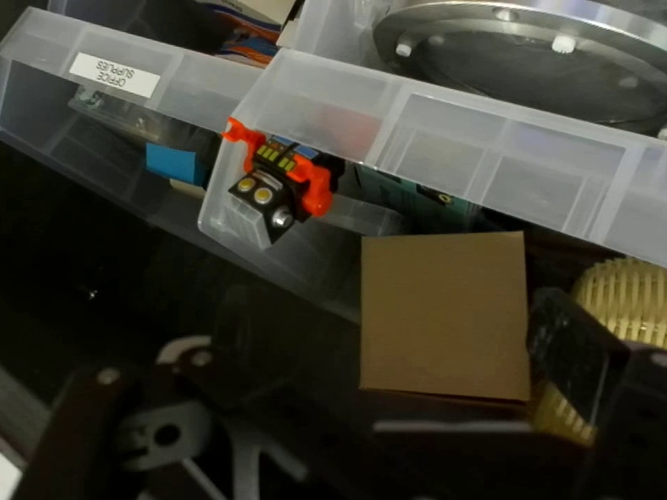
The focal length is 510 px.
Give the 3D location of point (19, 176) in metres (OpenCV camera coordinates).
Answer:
(-0.307, -0.072, 0.478)

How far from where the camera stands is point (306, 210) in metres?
0.27

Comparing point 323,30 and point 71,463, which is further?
point 323,30

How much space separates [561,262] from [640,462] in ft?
0.96

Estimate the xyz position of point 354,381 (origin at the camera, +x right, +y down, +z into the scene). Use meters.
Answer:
(0.022, 0.140, 0.542)

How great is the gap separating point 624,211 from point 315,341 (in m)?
0.40

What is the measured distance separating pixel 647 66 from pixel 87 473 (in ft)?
0.87

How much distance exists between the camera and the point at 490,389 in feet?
1.01

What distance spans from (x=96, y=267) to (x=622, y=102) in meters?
0.56

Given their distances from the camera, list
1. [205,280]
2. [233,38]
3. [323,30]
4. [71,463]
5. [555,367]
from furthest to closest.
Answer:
[205,280] > [233,38] > [323,30] > [555,367] > [71,463]

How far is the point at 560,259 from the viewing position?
35.4 cm

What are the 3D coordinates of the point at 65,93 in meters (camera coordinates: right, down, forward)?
(-0.254, -0.149, 0.467)

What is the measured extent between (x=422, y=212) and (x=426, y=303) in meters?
0.07

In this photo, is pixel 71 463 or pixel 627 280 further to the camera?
pixel 627 280

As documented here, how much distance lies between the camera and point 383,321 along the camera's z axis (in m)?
0.33

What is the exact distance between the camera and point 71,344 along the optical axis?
1.203 ft

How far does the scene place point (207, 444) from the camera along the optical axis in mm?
114

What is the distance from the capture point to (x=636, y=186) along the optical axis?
21.6 cm

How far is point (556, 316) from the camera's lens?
15.0 centimetres

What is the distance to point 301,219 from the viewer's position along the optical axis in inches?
11.05

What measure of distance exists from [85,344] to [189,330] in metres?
0.24

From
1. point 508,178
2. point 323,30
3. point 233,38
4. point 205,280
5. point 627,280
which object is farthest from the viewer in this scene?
point 205,280

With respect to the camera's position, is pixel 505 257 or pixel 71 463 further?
pixel 505 257
